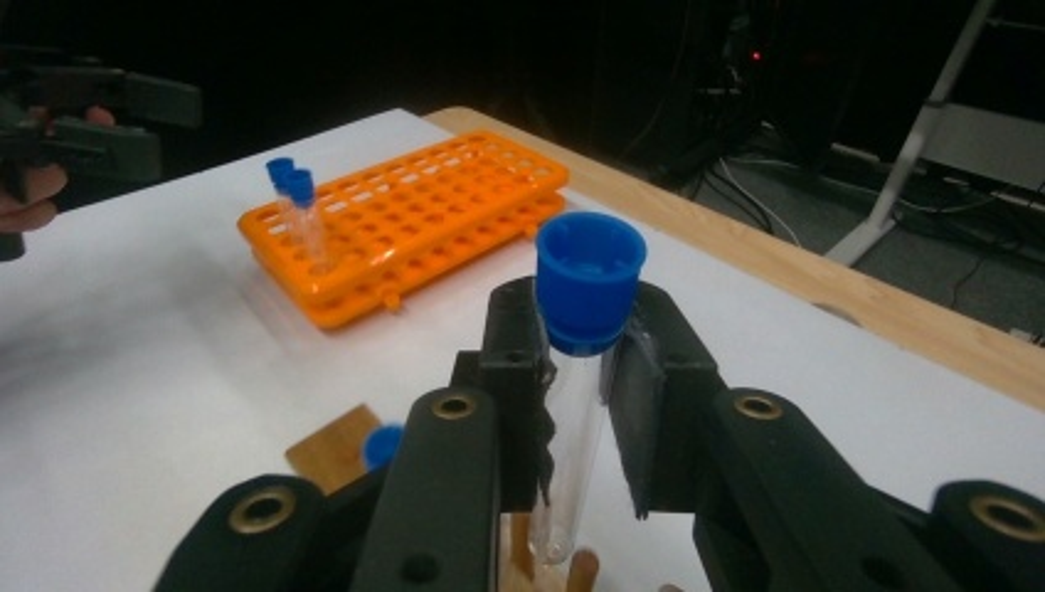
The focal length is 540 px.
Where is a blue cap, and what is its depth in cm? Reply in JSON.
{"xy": [590, 289], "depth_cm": 7.1}
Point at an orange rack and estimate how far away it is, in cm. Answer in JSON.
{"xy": [420, 213], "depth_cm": 40.3}
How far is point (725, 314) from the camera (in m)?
0.385
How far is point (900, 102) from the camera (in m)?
1.780
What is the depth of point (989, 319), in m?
1.296
